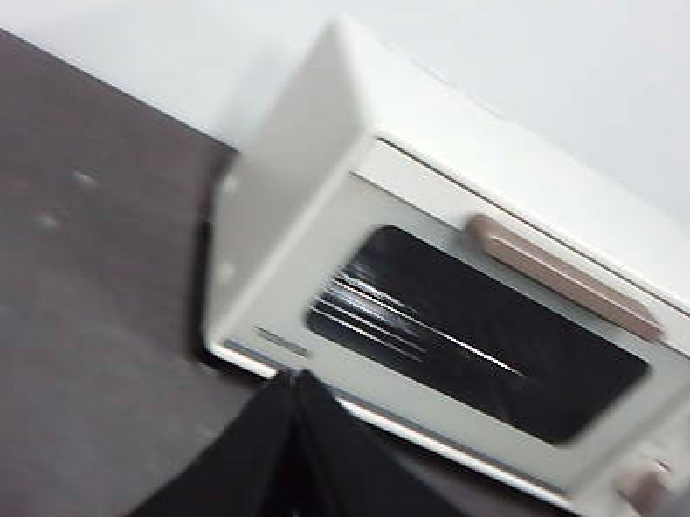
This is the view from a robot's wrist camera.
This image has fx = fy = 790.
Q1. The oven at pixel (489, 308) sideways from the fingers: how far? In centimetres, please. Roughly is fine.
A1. 12 right

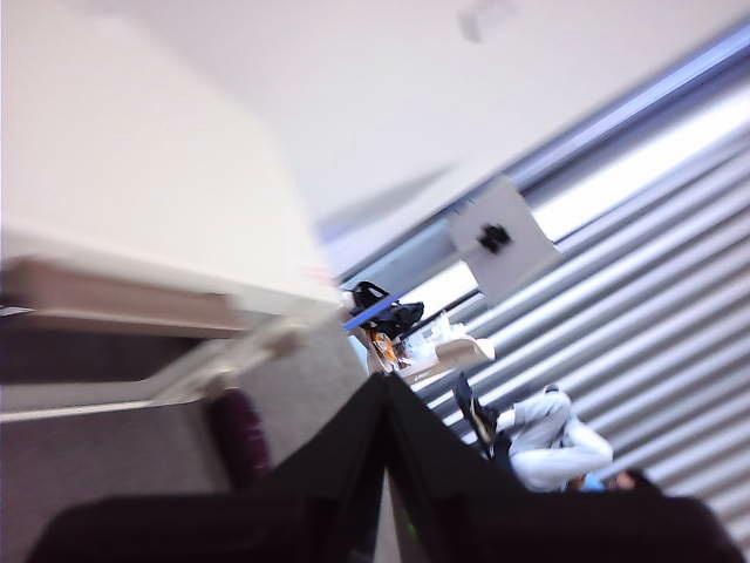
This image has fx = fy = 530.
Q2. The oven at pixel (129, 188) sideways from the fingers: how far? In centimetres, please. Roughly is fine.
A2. 14 left

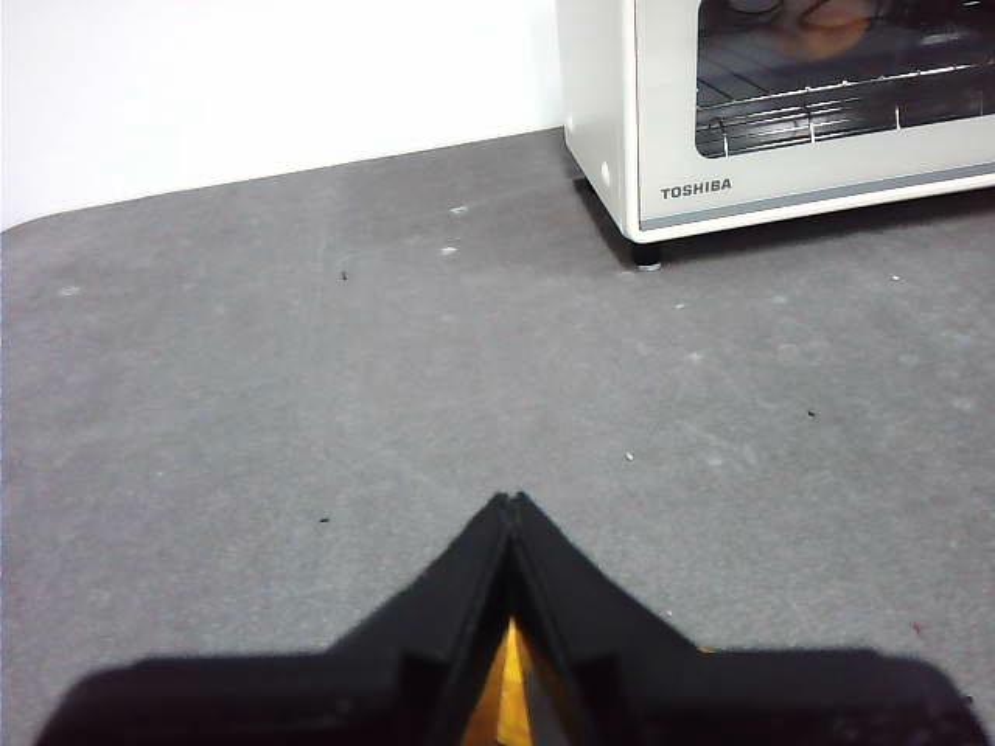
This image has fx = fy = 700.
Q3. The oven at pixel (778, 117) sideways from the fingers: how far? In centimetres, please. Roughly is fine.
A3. 15 right

